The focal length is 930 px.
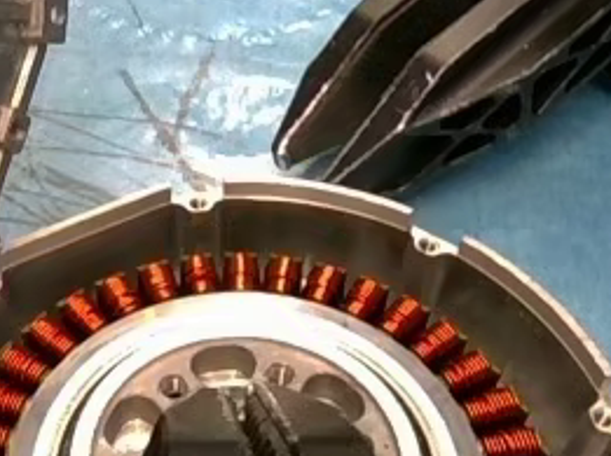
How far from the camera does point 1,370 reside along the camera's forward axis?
0.12 m

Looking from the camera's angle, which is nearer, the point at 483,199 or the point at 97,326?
the point at 97,326

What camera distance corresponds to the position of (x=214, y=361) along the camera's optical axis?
0.409 feet

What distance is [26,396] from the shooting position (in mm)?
119

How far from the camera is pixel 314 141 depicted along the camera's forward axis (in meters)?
0.18

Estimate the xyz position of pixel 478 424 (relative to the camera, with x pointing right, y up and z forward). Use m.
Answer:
(0.023, -0.026, 0.124)

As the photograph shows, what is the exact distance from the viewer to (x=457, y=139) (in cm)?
18.0

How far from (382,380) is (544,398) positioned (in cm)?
2.2

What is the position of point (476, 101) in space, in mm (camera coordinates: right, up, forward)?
(30, 22, 174)

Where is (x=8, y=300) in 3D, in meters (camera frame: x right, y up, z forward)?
(-0.043, -0.010, 0.129)

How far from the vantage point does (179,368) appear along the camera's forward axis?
121mm

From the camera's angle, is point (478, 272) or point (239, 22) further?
point (239, 22)

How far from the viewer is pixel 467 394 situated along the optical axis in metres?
0.13

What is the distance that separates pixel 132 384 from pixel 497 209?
0.318 ft

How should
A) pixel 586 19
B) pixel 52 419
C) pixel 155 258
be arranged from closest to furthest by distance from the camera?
1. pixel 52 419
2. pixel 155 258
3. pixel 586 19

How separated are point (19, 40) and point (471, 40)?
0.270 ft

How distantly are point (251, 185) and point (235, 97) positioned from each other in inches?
2.98

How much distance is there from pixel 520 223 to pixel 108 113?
8.9 centimetres

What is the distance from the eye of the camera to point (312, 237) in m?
0.14

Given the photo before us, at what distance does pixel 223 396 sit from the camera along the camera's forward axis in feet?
0.32

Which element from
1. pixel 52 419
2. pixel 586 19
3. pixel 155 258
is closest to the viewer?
pixel 52 419
